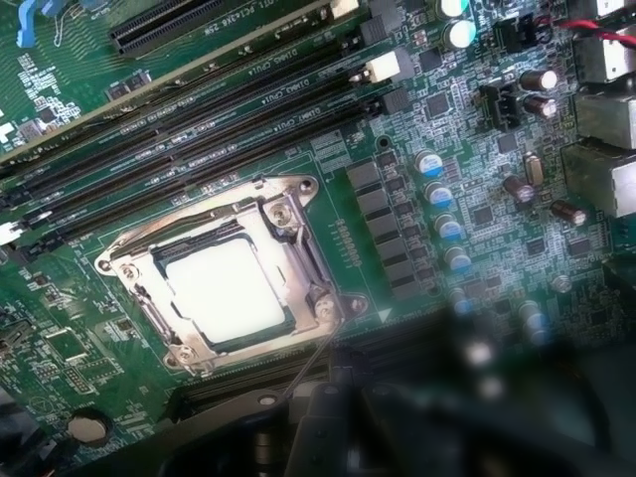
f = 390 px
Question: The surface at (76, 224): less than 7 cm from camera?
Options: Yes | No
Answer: No

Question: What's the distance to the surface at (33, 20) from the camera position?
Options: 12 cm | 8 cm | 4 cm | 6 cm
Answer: 12 cm

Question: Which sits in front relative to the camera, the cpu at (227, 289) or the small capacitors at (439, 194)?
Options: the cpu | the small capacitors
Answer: the small capacitors

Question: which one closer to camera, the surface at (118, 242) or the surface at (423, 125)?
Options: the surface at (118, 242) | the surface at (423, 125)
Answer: the surface at (423, 125)

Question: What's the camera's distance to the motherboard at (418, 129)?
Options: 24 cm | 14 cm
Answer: 14 cm

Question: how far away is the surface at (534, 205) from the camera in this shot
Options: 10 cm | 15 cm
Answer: 15 cm

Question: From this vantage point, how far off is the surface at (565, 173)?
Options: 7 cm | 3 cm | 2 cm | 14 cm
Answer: 14 cm

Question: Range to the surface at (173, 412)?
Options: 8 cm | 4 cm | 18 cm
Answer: 18 cm

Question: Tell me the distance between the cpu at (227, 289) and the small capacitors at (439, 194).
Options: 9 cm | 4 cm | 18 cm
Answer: 9 cm

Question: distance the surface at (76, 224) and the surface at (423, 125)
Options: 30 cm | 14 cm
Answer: 14 cm

